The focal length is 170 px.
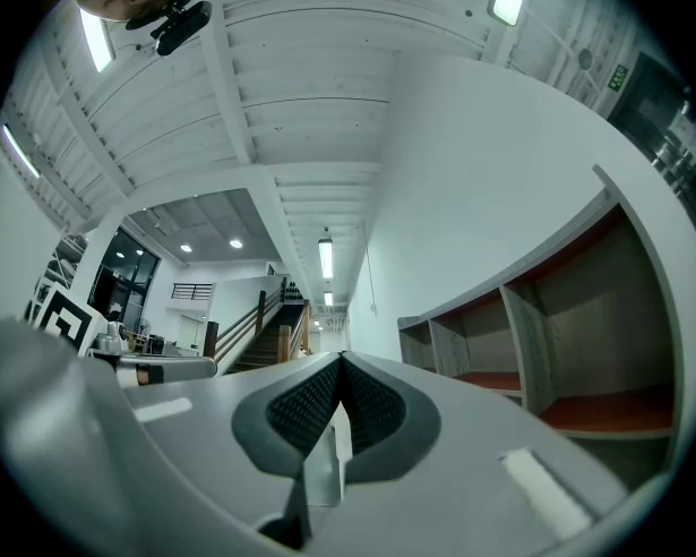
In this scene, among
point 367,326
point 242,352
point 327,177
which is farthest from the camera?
point 242,352

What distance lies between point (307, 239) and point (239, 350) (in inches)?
113.83

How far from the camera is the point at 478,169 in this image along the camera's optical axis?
0.41 m

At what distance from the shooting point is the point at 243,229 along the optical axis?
5870 millimetres

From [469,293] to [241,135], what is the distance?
1862 millimetres

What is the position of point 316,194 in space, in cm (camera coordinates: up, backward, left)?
(101.0, -189.3, 37.7)

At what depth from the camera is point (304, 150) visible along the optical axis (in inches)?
53.67

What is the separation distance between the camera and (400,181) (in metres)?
1.03

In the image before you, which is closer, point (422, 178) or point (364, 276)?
point (422, 178)

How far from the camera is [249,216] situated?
17.581ft

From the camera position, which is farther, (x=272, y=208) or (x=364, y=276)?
(x=364, y=276)

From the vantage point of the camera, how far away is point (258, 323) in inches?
166.18

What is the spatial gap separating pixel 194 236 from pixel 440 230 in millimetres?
8816

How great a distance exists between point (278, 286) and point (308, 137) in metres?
5.94

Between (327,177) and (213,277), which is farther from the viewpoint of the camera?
(213,277)

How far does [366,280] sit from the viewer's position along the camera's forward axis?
7.673ft

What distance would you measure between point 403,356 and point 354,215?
76.07 inches

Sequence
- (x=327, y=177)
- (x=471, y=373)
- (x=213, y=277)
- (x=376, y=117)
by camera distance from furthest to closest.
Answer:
1. (x=213, y=277)
2. (x=327, y=177)
3. (x=376, y=117)
4. (x=471, y=373)

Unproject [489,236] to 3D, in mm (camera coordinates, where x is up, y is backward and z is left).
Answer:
(122, -418, -422)

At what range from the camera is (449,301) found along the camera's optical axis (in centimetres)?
62.8

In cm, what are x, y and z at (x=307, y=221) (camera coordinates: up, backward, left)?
(80.5, -229.1, 57.3)

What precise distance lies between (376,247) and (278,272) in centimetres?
668.2

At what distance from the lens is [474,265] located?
1.613ft
